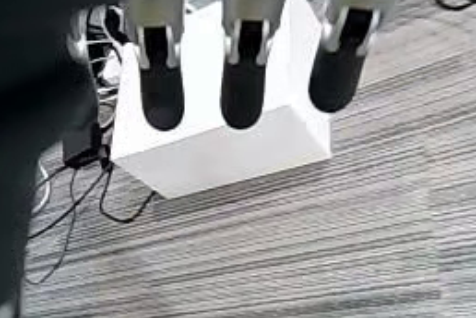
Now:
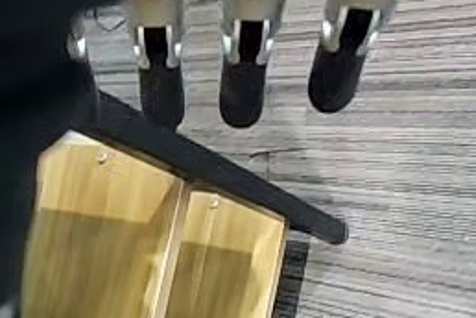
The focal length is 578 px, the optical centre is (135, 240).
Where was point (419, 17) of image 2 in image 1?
[303, 249]
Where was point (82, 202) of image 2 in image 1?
out of view
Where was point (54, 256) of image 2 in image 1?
out of view
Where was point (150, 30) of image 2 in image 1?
on the gripper
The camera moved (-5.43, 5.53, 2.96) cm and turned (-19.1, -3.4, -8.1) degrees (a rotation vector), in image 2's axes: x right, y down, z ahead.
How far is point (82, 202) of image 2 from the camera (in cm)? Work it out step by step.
Match in image 1: out of view, so can't triangulate
Estimated depth ≈ 46.8 cm
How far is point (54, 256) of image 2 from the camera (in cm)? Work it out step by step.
Match in image 1: out of view, so can't triangulate
Estimated depth ≈ 47.7 cm
